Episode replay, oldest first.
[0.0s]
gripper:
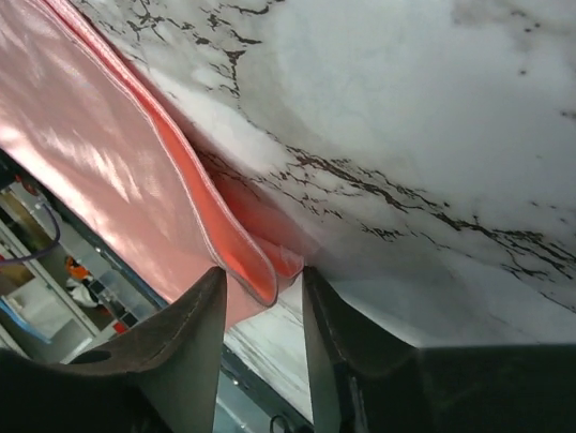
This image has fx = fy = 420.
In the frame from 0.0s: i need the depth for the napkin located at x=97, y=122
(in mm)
192
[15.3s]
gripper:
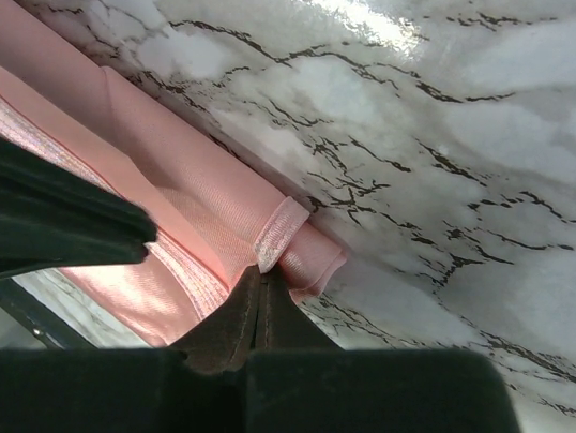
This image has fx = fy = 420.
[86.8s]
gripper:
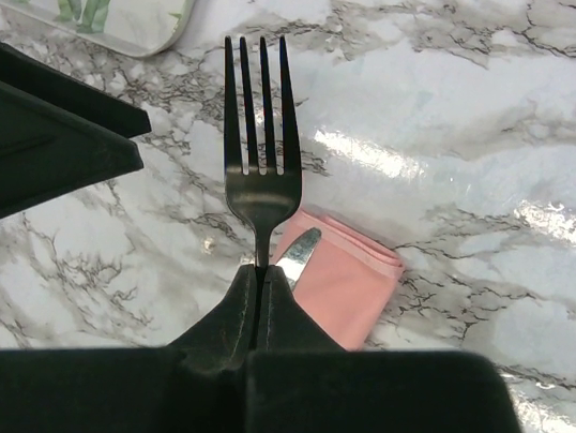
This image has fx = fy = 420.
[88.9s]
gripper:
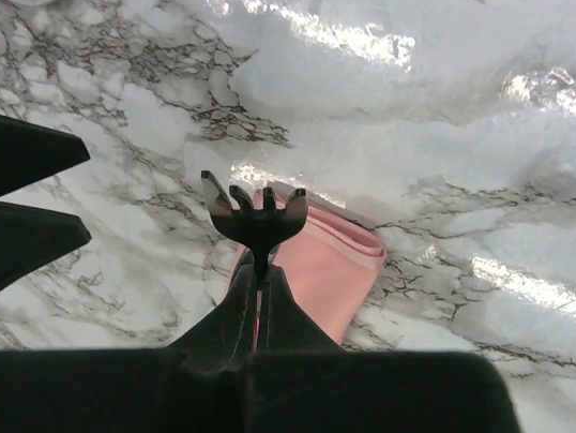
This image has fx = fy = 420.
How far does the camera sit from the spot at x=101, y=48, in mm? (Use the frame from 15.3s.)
133
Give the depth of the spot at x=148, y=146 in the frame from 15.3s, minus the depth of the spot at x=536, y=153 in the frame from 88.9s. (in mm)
-78
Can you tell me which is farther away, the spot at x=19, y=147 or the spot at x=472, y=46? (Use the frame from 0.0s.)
spot at x=19, y=147
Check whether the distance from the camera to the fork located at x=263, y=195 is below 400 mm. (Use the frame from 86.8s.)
Yep.
